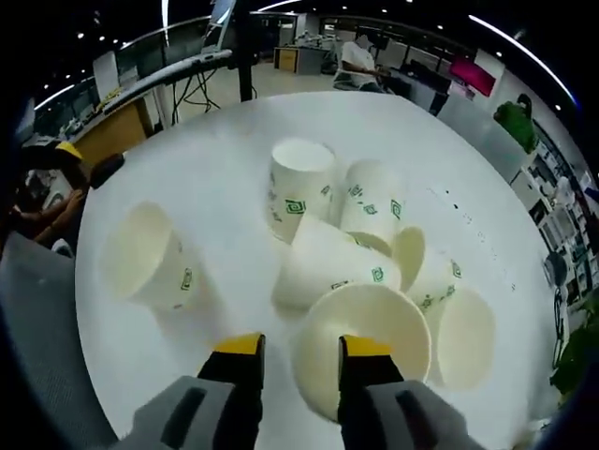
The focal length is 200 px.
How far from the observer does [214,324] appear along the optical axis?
148mm

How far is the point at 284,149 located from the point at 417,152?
0.354 m

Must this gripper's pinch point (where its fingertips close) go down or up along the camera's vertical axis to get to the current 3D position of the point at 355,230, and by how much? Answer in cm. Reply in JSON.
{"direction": "up", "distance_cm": 6.2}

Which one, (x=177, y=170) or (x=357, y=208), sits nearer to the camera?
(x=357, y=208)

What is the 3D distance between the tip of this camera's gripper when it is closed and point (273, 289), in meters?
0.056

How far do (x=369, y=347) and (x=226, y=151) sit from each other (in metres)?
0.312

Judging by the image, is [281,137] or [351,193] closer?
[351,193]

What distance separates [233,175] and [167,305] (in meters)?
0.185

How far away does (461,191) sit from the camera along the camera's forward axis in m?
0.297

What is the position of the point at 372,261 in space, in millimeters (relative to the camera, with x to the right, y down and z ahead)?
(48, 15, 124)

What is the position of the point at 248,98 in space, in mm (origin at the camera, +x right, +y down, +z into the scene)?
(-147, -395, 441)

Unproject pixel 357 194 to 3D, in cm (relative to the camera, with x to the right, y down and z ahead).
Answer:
(5.1, -3.9, 16.7)

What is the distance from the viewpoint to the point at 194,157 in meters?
0.267

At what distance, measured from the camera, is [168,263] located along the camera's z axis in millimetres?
96

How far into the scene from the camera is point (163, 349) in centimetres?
12.6

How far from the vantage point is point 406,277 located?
0.123m

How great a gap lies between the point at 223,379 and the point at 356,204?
0.512 feet

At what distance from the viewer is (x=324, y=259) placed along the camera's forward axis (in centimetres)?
11.8

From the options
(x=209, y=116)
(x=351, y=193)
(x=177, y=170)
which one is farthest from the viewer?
(x=209, y=116)

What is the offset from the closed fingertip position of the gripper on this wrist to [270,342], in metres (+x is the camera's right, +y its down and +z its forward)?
(-0.036, 0.032, 0.018)

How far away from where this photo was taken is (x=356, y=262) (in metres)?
0.121

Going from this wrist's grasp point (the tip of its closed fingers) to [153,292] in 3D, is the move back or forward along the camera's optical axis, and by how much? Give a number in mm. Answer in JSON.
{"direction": "back", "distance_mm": 36}

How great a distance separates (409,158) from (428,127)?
344 mm

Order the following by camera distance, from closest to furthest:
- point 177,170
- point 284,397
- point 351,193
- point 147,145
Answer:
point 284,397
point 351,193
point 177,170
point 147,145

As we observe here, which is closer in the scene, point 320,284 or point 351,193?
point 320,284

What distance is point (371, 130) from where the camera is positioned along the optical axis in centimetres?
36.2

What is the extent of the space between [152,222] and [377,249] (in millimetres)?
167
